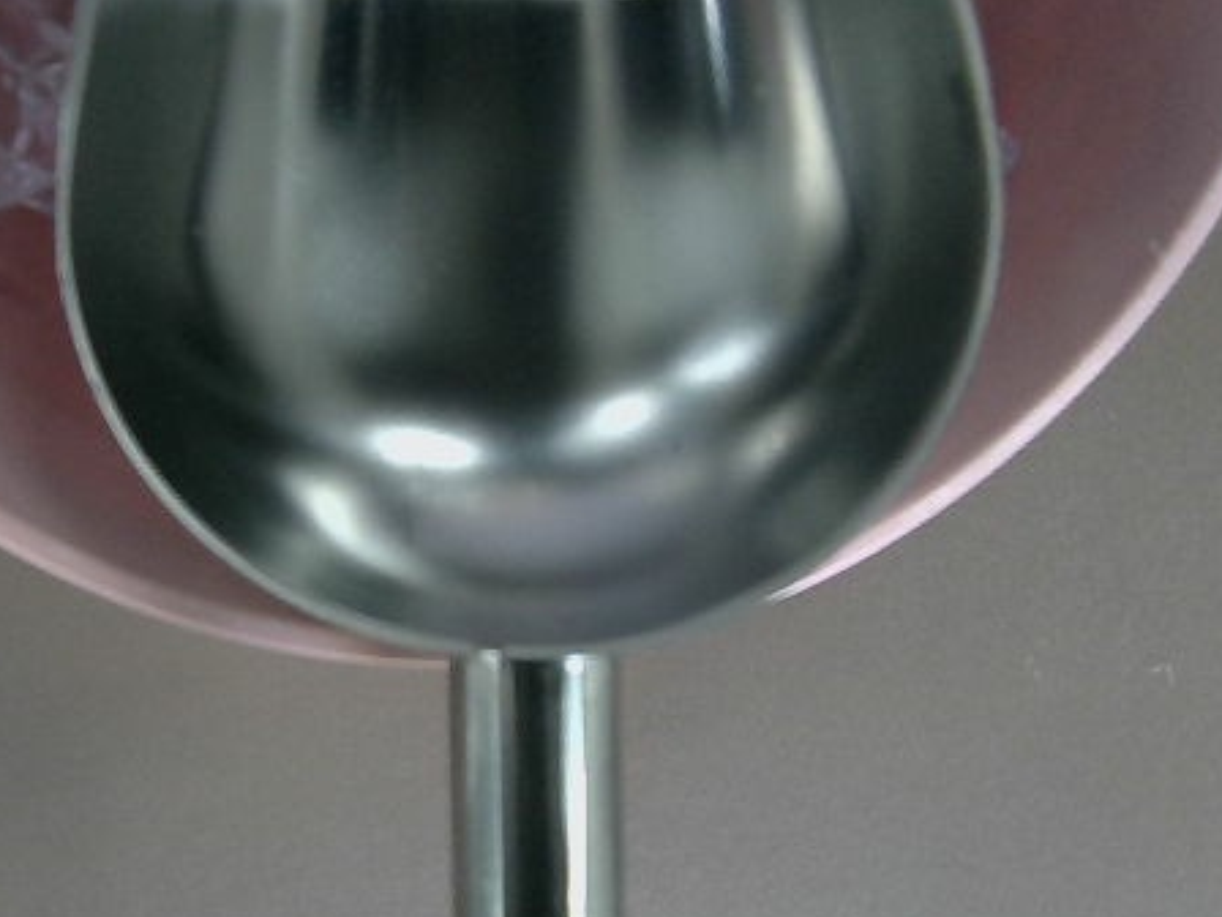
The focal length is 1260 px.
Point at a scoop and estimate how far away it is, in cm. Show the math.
Location: (522, 312)
Edge pixels: (145, 474), (901, 474)
Apparent span = 901 - 145 = 756 px
Physical span: about 7.8 cm
Distance from the camera = focal length * physical span / apparent span = 1260 * 7.8 / 756 = 13.0 cm
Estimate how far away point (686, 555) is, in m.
0.13
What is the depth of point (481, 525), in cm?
13.0
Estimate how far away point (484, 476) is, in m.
0.13
